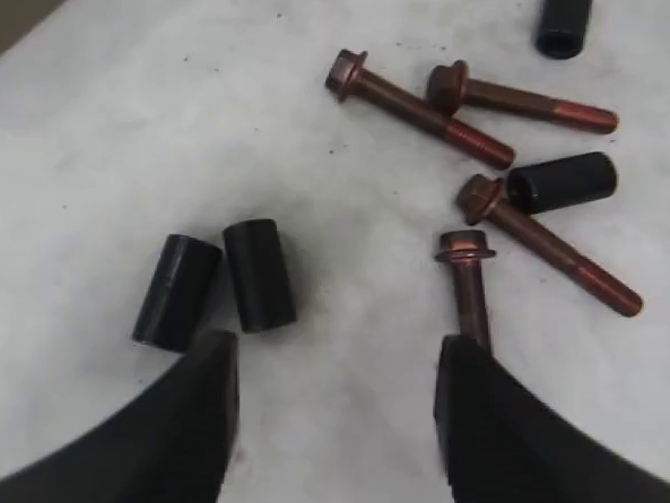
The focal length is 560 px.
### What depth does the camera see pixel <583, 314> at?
202 mm

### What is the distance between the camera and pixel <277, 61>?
203 mm

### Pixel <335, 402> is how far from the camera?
184 mm

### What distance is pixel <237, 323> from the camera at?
184 mm

